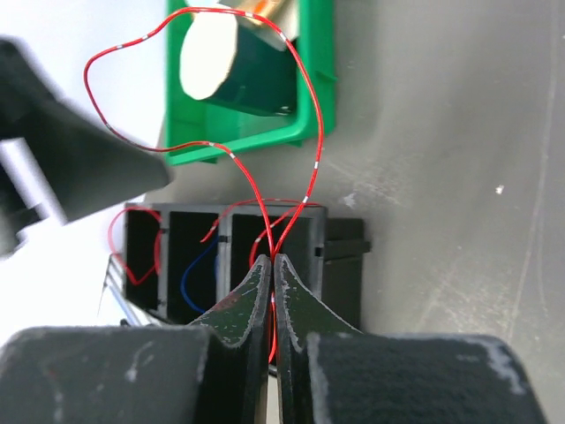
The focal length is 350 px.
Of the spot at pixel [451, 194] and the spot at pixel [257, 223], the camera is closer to the spot at pixel [451, 194].
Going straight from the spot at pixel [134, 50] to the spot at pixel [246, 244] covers forty-four centimetres.
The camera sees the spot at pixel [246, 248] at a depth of thirty-six centimetres.
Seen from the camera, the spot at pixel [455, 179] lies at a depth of twenty-seven centimetres.
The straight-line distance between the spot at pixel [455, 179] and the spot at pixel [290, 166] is eighteen centimetres.
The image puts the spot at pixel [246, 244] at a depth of thirty-six centimetres.
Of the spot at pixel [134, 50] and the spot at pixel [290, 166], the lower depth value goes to the spot at pixel [290, 166].
